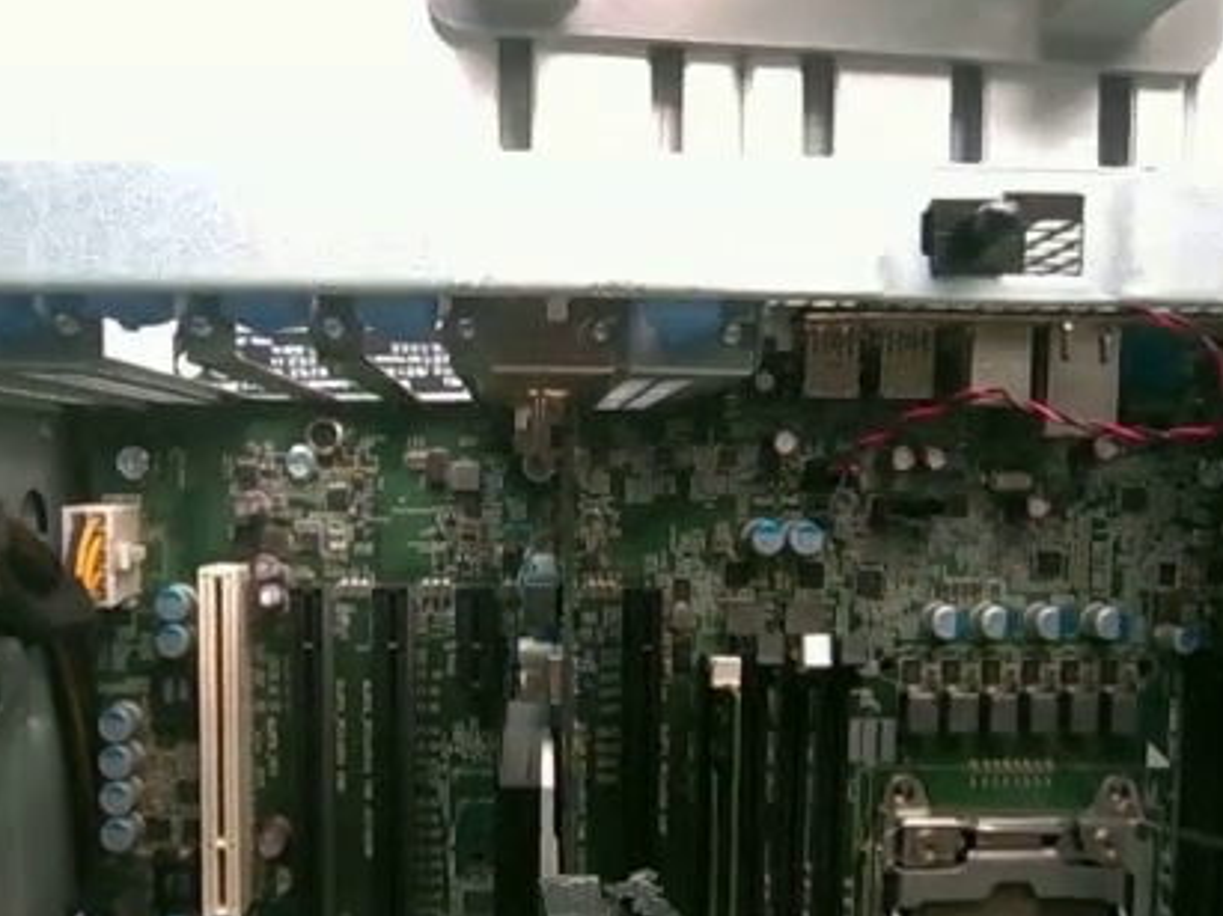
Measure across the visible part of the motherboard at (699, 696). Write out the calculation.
Real size ≈ 27.2 cm
Edge pixels: (101, 693), (1178, 700)
Size in the image = √((1178 - 101)² + (700 - 693)²) = 1077 px
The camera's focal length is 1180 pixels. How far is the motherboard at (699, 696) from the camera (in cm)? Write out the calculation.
Depth = focal length · real size / size in the image = 1180 · 27.2 / 1077 = 29.8 cm
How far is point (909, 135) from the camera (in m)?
0.306
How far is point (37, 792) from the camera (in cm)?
27.5
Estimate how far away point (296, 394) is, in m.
0.272
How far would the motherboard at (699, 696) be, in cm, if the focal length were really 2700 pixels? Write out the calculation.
Depth = focal length · real size / size in the image = 2700 · 27.2 / 1077 = 68.2 cm
